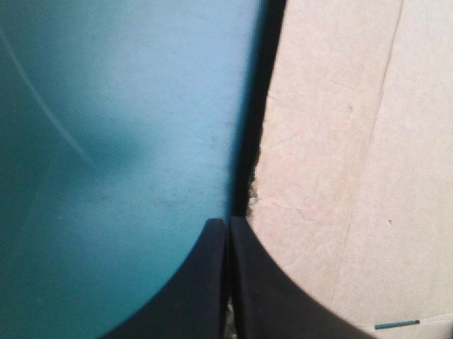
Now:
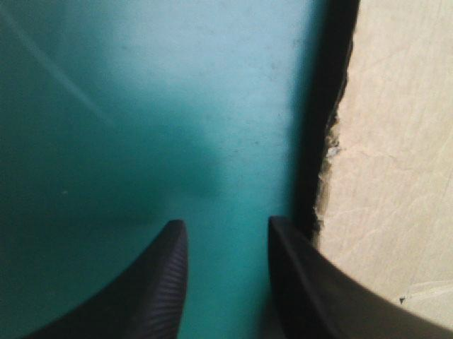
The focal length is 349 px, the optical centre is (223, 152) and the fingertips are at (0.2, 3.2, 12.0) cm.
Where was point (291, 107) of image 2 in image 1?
[226, 168]
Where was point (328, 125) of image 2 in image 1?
[249, 182]
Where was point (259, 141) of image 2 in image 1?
[203, 191]
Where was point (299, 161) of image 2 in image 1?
[231, 207]
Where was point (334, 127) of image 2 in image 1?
[253, 183]
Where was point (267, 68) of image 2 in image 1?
[209, 140]
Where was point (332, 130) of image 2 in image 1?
[252, 185]
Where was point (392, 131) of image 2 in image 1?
[296, 190]
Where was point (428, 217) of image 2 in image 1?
[332, 263]
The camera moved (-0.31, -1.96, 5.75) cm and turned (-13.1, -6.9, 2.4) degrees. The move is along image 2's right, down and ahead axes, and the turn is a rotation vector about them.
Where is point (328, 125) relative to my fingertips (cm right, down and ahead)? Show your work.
In image 1: (249, 182)
Lens distortion: small
With the camera's turn undone = (249, 182) rotated by (13.1, 6.9, -2.4) degrees = (292, 99)
Shift in x = 292 − 328 = -36 px
Pixels from centre = 292 − 223 = 69 px
Depth = (focal length × move right − pixels from centre × move ahead) ÷ shift = (349 × (-0.31) − 69 × 5.75) ÷ (-36) = (-108.19 − 396.75) ÷ (-36) = -504.94 ÷ (-36) = 14.0 cm
Right of the camera = (x − centre x) × depth ÷ focal length = (328 − 223) × 14.0 ÷ 349 = 4.2 cm
Down from the camera = (y − centre y) × depth ÷ focal length = (125 − 152) × 14.0 ÷ 349 = -1.1 cm
Offset = (right, down, depth) − fingertips = (4.2, -1.1, 14.0) − (0.2, 3.2, 12.0) = (4.0, -4.3, 2.0) cm
Is that point where the fingertips would close? no
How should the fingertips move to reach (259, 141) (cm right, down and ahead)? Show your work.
In image 1: (203, 191)
Lens distortion: small
With the camera's turn undone = (203, 191) rotated by (13.1, 6.9, -2.4) degrees = (245, 111)
Shift in y = 111 − 141 = -30 px
Pixels from centre = 111 − 152 = -41 px
Depth = (focal length × move down − pixels from centre × move ahead) ÷ shift = (349 × (-1.96) − (-41) × 5.75) ÷ (-30) = (-684.04 − (-235.75)) ÷ (-30) = -448.29 ÷ (-30) = 14.9 cm
Right of the camera = (x − centre x) × depth ÷ focal length = (259 − 223) × 14.9 ÷ 349 = 1.5 cm
Down from the camera = (y − centre y) × depth ÷ focal length = (141 − 152) × 14.9 ÷ 349 = -0.5 cm
Offset = (right, down, depth) − fingertips = (1.5, -0.5, 14.9) − (0.2, 3.2, 12.0) = (1.3, -3.7, 2.9) cm
Is that point where the fingertips would close? no
